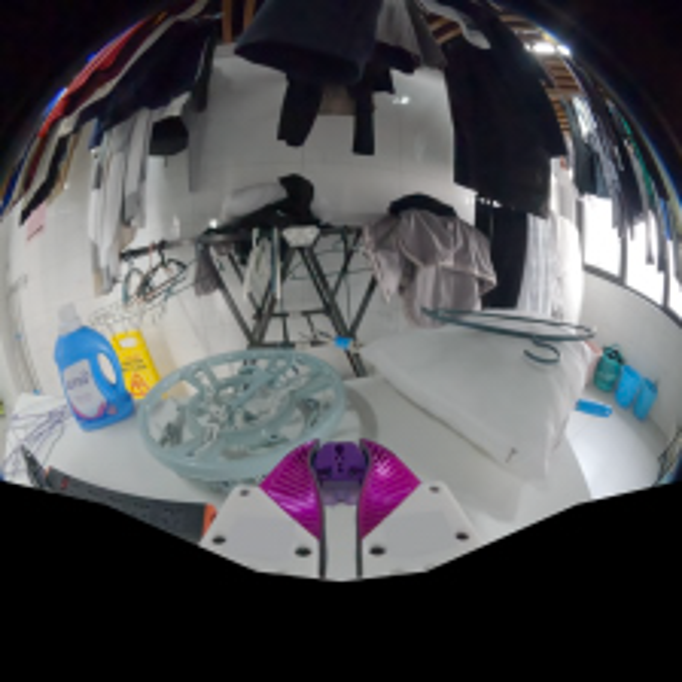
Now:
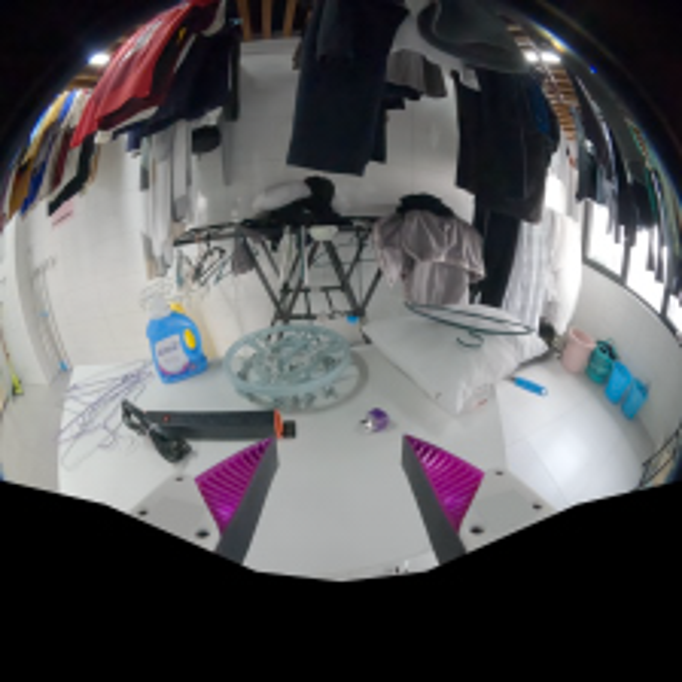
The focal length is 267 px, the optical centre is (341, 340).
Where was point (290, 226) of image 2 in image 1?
[260, 229]
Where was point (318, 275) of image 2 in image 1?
[296, 295]
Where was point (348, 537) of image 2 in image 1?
out of view
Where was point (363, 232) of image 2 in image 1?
[351, 236]
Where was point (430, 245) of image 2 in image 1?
[434, 246]
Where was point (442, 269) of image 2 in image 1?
[449, 276]
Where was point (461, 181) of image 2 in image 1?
[459, 177]
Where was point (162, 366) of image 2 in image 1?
[75, 405]
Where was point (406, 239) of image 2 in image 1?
[404, 240]
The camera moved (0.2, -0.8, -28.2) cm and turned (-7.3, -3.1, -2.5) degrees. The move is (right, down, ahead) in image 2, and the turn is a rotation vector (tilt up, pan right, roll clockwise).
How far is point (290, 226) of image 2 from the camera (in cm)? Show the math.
Same point in image 1: (260, 229)
Lens distortion: too large to triangulate
Depth by eye ≈ 108.0 cm
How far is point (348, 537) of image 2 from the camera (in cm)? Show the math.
Same point in image 1: out of view, so can't triangulate
Depth by eye ≈ 31.7 cm
